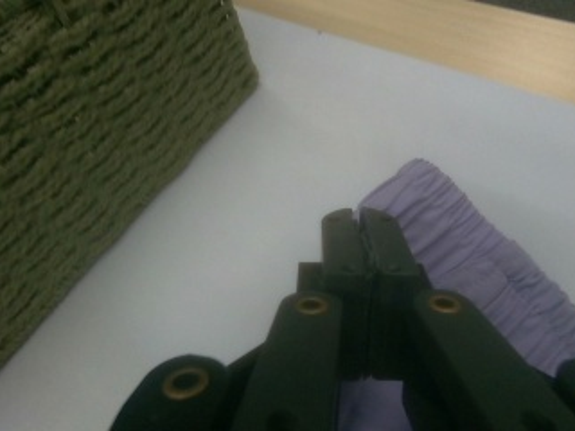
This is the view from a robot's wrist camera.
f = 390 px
**How far into the scene is point <471, 115>, counting from the camera?**
Approximately 8.7 inches.

**Could you estimate how far point <433, 413> is from the camera?**
Approximately 2.5 inches.

**What distance is point <295, 354> from the camera at?**
Approximately 2.4 inches.

